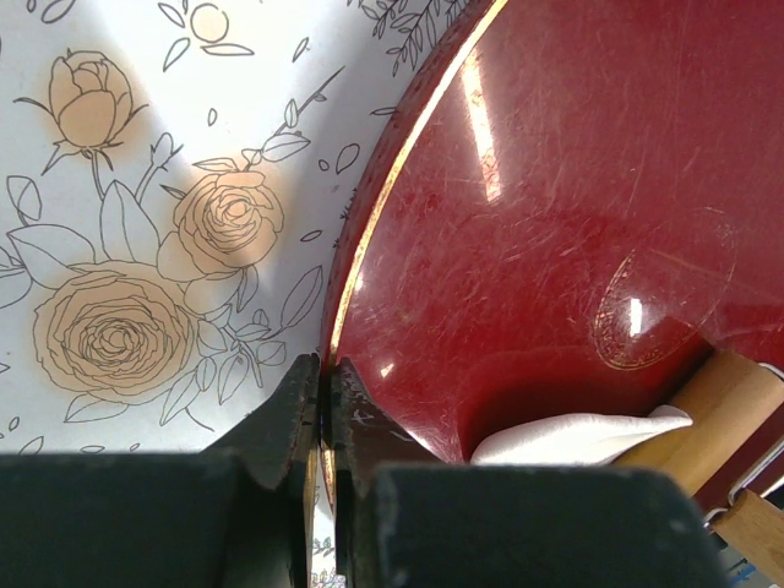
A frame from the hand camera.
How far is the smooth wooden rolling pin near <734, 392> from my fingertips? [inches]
6.9 inches
